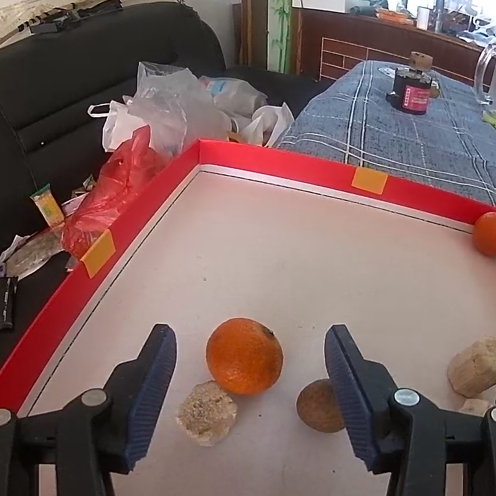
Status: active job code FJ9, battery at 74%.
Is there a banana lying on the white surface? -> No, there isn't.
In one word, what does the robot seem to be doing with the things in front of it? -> Grasping
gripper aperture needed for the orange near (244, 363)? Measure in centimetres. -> 2.8
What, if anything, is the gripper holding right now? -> The gripper doesn't appear to be holding anything; its jaws are open around some objects.
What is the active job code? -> FJ9
